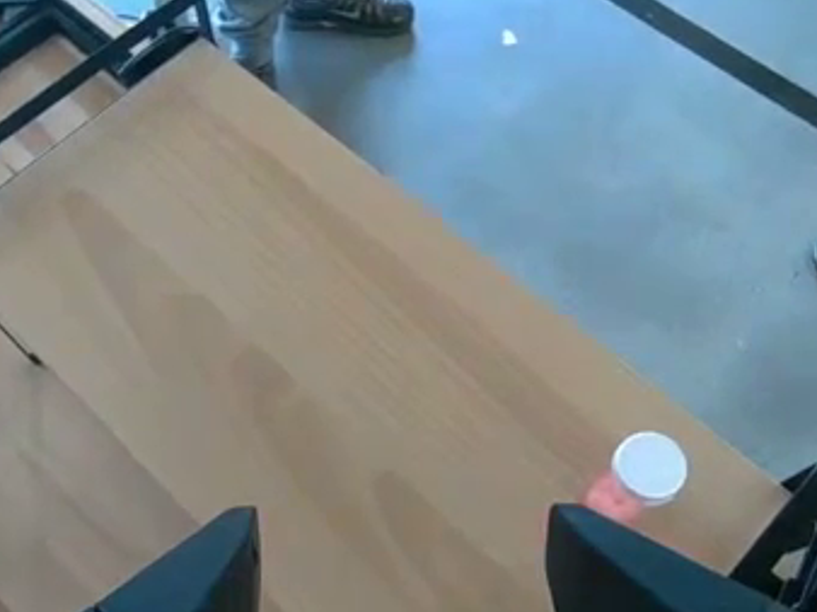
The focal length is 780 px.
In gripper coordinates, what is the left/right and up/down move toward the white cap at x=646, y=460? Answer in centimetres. 10.3 to the right, 6.8 down
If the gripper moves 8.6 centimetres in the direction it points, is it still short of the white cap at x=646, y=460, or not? yes
